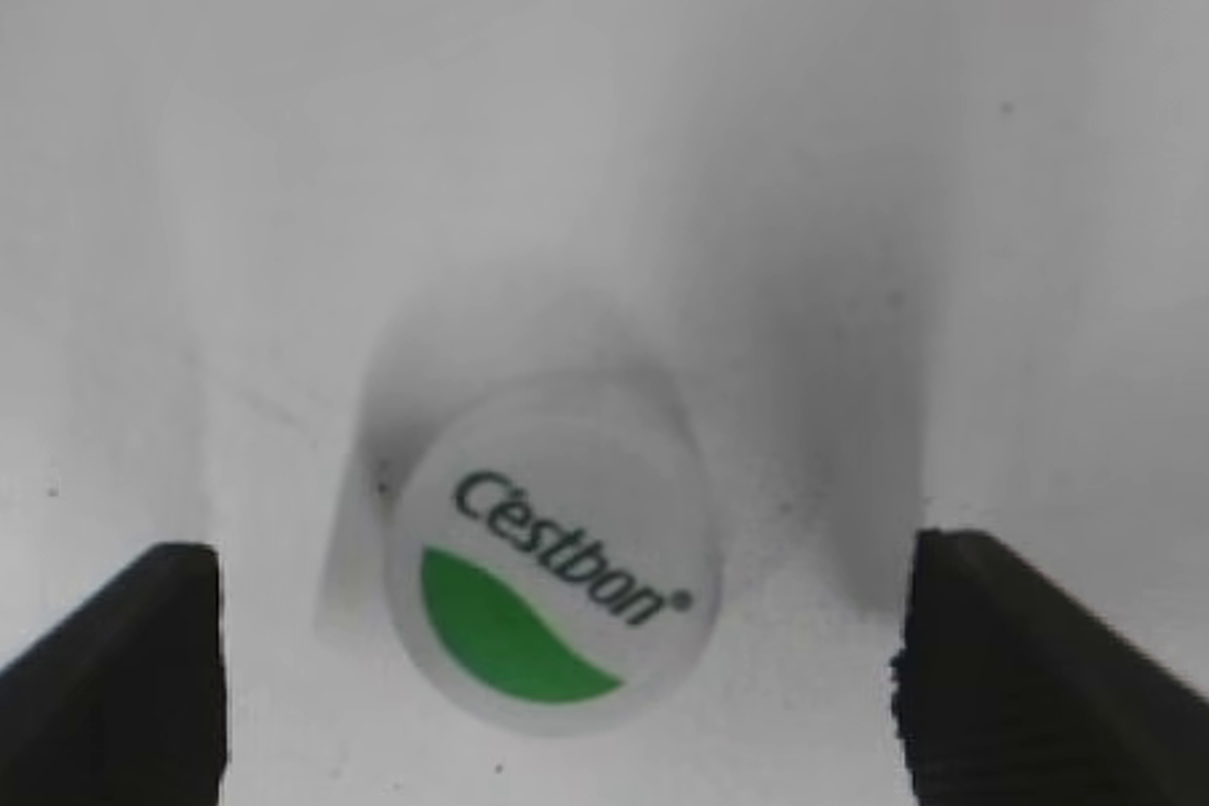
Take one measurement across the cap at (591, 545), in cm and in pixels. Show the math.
Physical span ≈ 2.9 cm
Endpoints: (390, 584), (712, 523)
Span in the image = √((712 − 390)² + (584 − 523)²) = 328 px
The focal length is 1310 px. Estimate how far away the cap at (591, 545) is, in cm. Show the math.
Depth = focal length × physical span ÷ span in the image = 1310 × 2.9 ÷ 328 = 11.6 cm
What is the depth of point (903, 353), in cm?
12.2
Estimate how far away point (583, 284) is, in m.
0.124
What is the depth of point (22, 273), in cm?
13.2
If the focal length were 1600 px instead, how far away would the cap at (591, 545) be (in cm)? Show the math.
Depth = focal length × physical span ÷ span in the image = 1600 × 2.9 ÷ 328 = 14.1 cm
